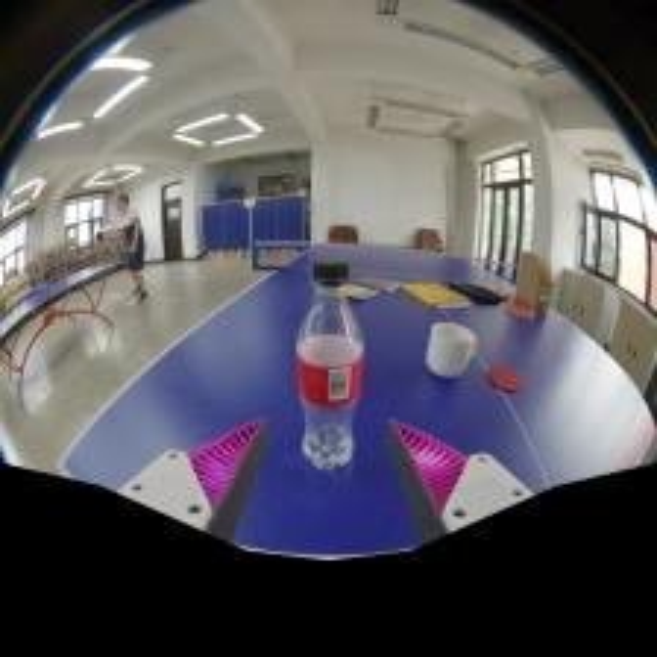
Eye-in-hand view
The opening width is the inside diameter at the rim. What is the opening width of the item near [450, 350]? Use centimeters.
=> 8.1 centimeters
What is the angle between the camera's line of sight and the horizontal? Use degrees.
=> 24 deg
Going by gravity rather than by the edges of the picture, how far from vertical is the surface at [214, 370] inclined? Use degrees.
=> 90 deg
